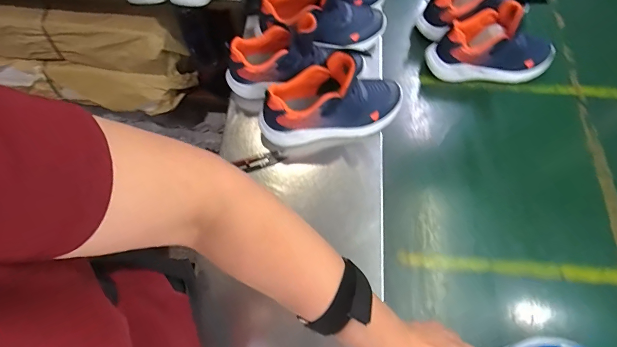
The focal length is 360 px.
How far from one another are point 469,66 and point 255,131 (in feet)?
1.34

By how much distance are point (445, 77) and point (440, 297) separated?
405 mm

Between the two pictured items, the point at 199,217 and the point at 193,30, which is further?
the point at 193,30

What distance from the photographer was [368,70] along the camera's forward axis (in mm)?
645

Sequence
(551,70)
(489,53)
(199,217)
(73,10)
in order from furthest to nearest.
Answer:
1. (73,10)
2. (551,70)
3. (489,53)
4. (199,217)

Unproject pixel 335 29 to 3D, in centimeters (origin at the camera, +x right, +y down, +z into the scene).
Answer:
(4.8, -25.3, 64.4)

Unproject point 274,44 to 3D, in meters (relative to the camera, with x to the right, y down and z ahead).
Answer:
(-0.056, -0.217, 0.616)

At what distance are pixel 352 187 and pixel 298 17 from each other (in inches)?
11.98

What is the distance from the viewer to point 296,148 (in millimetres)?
606

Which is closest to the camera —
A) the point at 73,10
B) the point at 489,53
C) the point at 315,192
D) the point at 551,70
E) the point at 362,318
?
the point at 362,318

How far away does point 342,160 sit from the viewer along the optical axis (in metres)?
0.59

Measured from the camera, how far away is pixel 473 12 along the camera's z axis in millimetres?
676

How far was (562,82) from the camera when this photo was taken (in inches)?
28.18

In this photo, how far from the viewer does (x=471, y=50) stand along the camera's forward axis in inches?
25.37

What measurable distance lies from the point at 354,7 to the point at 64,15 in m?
0.65

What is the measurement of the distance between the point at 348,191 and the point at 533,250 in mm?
304

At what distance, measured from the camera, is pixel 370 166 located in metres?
0.58

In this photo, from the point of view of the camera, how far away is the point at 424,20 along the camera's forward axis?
73.9 cm

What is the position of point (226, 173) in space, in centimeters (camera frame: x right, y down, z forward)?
(-5.9, 0.0, 26.2)

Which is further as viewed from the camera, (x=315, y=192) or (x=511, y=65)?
(x=511, y=65)

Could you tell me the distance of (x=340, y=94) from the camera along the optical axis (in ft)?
1.74

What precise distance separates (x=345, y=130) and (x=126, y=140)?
0.41m

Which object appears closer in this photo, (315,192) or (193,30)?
(315,192)
